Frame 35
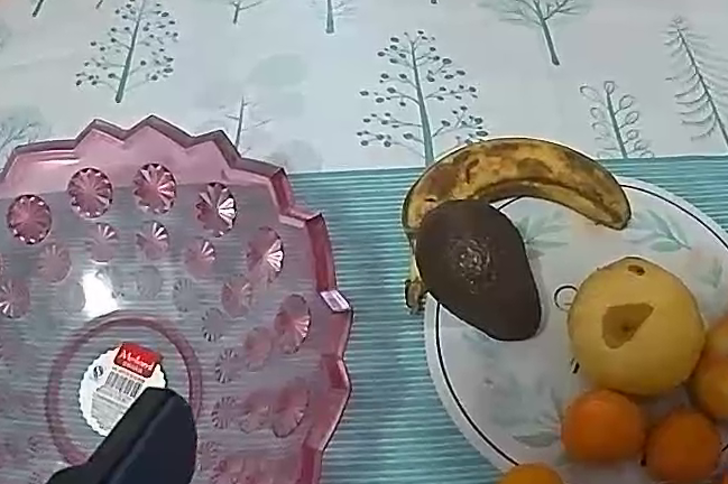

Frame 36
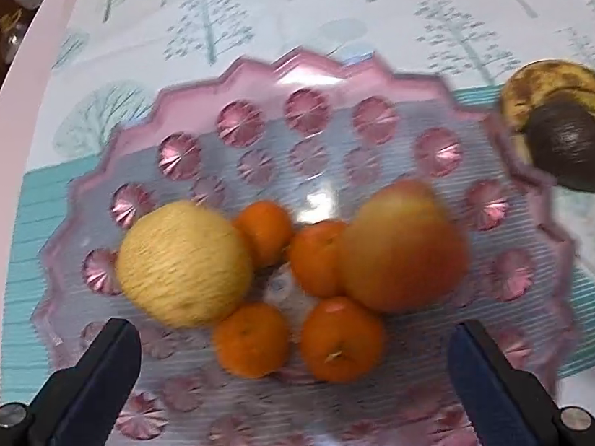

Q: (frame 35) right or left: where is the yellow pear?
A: right
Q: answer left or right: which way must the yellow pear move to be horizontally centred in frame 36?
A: right
